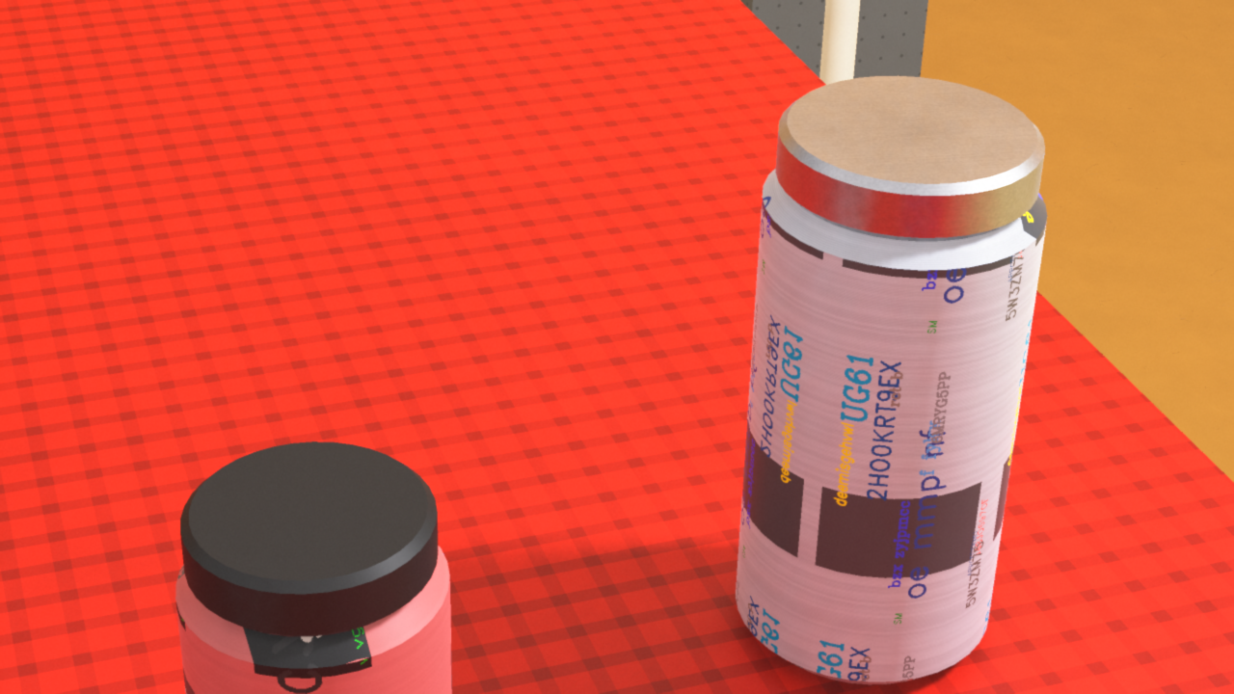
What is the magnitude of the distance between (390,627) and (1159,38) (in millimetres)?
2196

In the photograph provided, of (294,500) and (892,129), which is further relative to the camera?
(892,129)

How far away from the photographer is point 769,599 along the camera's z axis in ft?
1.849

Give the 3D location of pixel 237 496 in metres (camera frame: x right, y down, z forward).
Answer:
(-0.084, 0.033, 0.471)

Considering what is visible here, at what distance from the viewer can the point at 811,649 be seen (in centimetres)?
56.0

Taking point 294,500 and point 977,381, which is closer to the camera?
point 294,500

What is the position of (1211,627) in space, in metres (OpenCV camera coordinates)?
(0.165, 0.078, 0.593)

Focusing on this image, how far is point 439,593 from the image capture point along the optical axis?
473 mm

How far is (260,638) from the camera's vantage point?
1.491 ft

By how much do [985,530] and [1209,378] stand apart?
1.375m

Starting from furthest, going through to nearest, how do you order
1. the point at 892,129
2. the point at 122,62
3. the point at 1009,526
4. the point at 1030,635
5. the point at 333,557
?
the point at 122,62 → the point at 1009,526 → the point at 1030,635 → the point at 892,129 → the point at 333,557

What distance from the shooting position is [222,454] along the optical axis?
2.145 ft

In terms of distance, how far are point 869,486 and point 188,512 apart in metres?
0.168

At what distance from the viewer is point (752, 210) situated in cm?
80.0

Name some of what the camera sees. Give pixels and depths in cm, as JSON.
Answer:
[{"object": "jar", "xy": [313, 576], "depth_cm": 44.7}]

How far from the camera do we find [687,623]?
58.9 cm

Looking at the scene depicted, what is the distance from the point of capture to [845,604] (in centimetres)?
54.9

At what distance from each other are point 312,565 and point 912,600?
0.172m
